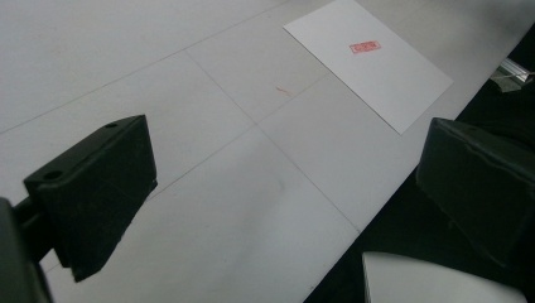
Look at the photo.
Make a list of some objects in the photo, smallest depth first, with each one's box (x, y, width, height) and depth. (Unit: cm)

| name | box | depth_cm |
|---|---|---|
| white paper sheet | [362, 252, 164, 51] | 21.9 |
| white paper sheet | [285, 0, 168, 134] | 26.2 |

